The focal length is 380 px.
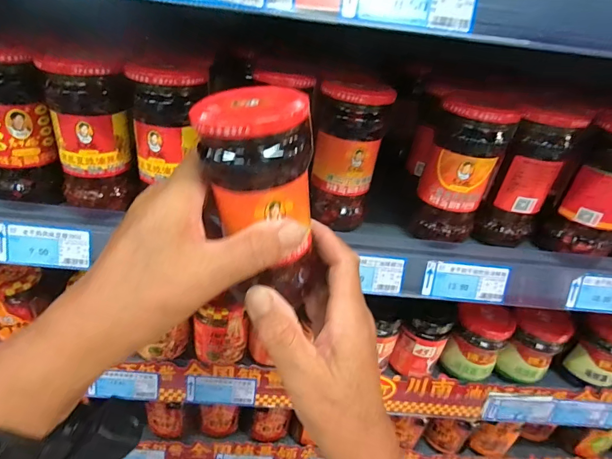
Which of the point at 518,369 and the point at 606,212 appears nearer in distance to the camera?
the point at 606,212

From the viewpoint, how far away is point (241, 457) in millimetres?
553

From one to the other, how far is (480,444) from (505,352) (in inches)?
7.69

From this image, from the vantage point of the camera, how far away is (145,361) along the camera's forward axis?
1.454 ft

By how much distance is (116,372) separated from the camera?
17.36 inches

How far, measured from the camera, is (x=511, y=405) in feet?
1.606

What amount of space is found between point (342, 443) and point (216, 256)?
0.439ft

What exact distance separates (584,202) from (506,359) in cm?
22.2

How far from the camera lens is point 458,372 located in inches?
18.66

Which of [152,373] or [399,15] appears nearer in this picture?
[399,15]

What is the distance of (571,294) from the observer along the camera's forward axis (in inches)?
15.16

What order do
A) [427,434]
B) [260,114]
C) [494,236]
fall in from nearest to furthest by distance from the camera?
[260,114] → [494,236] → [427,434]

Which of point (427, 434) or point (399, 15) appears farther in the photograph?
point (427, 434)

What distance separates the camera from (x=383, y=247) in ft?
1.217

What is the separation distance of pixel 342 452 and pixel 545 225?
31.6 cm

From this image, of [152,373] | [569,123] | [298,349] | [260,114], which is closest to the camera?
[260,114]

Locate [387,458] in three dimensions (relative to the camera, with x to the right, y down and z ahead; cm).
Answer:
(4.9, 13.8, 22.9)

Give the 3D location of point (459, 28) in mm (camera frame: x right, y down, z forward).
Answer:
(96, -126, 241)

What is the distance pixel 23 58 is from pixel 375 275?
34.2cm

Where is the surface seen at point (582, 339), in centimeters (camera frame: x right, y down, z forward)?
(35.3, 14.0, 49.5)

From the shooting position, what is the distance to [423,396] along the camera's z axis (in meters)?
0.478

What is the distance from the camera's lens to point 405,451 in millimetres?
574

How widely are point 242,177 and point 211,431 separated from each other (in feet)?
1.573
